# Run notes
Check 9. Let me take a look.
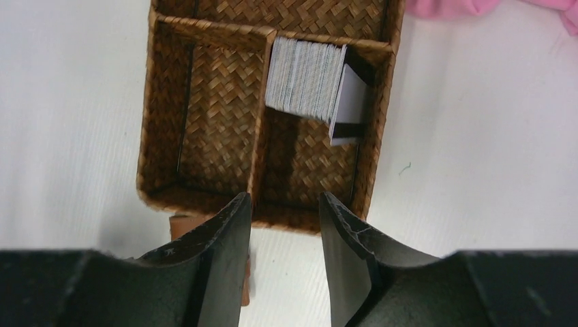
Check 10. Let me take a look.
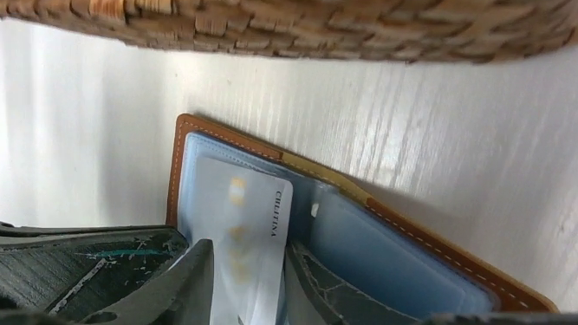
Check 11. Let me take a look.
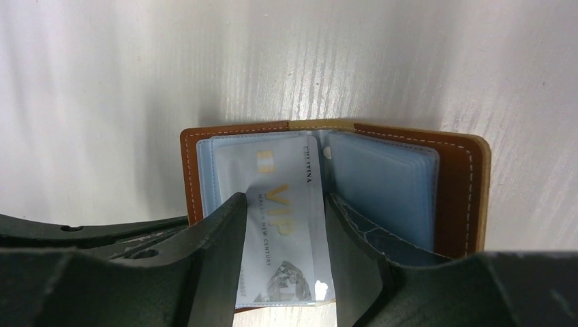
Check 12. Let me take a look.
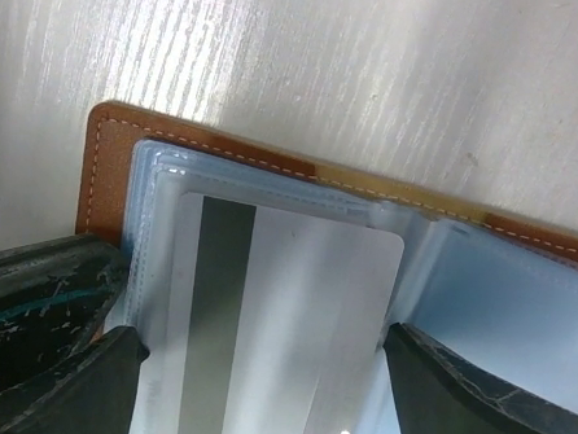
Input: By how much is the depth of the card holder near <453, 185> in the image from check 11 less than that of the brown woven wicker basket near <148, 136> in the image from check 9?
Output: 13.5cm.
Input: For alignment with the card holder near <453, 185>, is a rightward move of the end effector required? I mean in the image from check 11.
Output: Yes.
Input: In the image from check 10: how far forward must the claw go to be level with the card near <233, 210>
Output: 1.6cm.
